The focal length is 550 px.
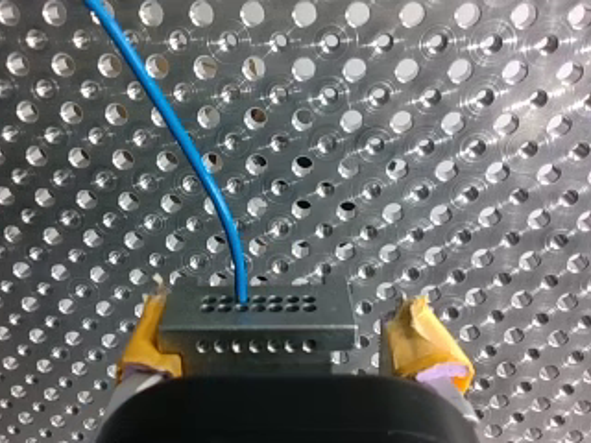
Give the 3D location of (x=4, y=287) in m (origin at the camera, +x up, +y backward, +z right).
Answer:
(-0.034, -0.284, -0.151)

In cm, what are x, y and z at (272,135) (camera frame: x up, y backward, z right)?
(3.6, -23.6, -1.0)

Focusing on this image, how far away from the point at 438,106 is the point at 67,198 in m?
0.170

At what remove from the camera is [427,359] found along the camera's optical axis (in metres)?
0.113

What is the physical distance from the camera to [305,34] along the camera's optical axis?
8.59 inches

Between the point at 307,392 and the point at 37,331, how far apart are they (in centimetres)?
25.6

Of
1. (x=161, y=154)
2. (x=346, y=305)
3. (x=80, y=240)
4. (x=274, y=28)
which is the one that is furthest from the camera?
(x=80, y=240)

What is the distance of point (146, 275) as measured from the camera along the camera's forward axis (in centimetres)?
27.3

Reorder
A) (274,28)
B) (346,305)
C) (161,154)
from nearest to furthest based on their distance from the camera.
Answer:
1. (346,305)
2. (274,28)
3. (161,154)

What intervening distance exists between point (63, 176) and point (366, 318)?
15.7 cm

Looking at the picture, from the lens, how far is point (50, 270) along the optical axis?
0.901 ft

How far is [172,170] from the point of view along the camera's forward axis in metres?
0.247

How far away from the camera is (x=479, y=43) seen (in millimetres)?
214

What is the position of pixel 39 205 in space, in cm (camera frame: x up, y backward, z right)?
(0.7, -26.0, -12.1)

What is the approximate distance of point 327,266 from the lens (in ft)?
0.858

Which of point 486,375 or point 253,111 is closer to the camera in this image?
point 253,111

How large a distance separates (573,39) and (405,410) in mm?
182

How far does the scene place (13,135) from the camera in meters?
0.247

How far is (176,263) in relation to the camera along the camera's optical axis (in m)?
0.266

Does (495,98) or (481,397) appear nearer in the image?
(495,98)

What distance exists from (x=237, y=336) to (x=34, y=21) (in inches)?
6.94

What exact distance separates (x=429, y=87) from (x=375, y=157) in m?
0.035

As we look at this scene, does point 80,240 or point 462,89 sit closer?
point 462,89
